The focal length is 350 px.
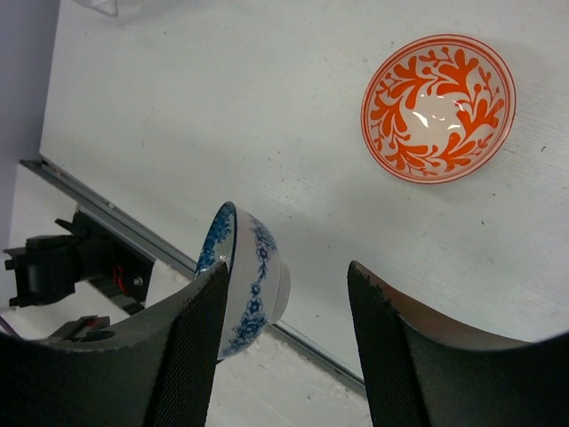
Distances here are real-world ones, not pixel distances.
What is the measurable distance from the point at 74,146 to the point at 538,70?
2.140 ft

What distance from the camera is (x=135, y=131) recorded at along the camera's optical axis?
1.693ft

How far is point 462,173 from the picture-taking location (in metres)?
0.266

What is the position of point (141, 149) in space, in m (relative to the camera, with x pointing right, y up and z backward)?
(-0.221, 0.104, -0.514)

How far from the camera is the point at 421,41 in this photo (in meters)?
0.267

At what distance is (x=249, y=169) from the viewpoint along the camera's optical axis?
42.7 centimetres

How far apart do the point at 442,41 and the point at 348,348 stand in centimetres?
31.2

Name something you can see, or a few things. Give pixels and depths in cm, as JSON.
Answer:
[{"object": "orange-red bowl", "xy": [438, 107], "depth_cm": 30.7}]

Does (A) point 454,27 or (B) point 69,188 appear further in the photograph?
(B) point 69,188

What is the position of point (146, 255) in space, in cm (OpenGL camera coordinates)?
(-21.8, -5.5, -52.2)

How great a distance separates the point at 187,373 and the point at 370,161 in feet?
0.995

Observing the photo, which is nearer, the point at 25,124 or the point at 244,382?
the point at 244,382

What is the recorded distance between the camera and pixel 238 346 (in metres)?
0.223

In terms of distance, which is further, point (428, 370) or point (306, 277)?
point (306, 277)

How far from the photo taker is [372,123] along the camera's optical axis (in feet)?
0.993

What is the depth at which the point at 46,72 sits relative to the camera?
634 mm

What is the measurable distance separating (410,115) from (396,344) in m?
0.277

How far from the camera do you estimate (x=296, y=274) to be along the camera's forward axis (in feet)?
1.352
